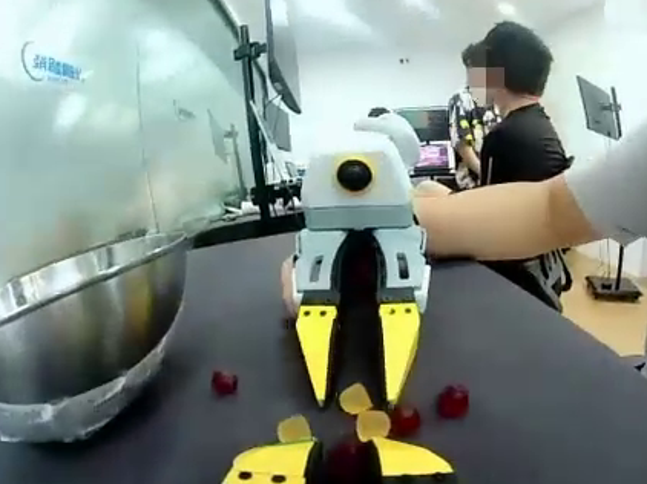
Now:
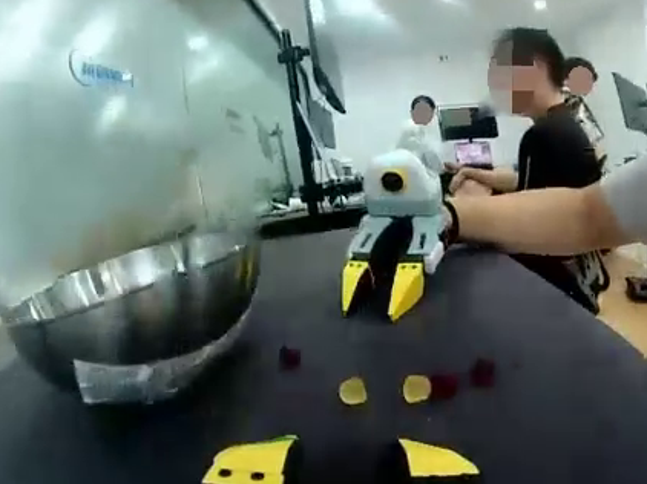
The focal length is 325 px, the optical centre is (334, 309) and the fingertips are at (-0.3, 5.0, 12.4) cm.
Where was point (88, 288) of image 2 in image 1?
[8, 302]
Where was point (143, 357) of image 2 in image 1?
[53, 389]
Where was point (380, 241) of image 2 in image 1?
[340, 259]
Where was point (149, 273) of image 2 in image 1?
[68, 284]
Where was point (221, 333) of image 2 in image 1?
[134, 361]
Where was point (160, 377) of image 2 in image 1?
[68, 417]
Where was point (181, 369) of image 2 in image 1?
[90, 407]
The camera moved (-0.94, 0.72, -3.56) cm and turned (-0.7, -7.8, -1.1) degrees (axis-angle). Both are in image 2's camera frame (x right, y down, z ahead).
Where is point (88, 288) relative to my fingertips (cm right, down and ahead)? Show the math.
In image 1: (8, 302)
Lens distortion: too large to triangulate
Depth by eye ≈ 23.3 cm
Right of the camera ≈ -22.4 cm
Down from the camera ≈ -1.8 cm
Offset = (right, down, depth) - fingertips = (-22.4, -1.8, 23.3) - (-0.3, 5.0, 12.4) = (-22.1, -6.8, 10.9) cm
Between the fingers? no
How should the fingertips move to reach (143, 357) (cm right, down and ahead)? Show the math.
In image 1: (53, 389)
Lens distortion: too large to triangulate
Depth by eye ≈ 13.6 cm
Right of the camera ≈ -9.2 cm
Down from the camera ≈ 2.3 cm
Offset = (right, down, depth) - fingertips = (-9.2, 2.3, 13.6) - (-0.3, 5.0, 12.4) = (-8.9, -2.7, 1.2) cm
Between the fingers? no
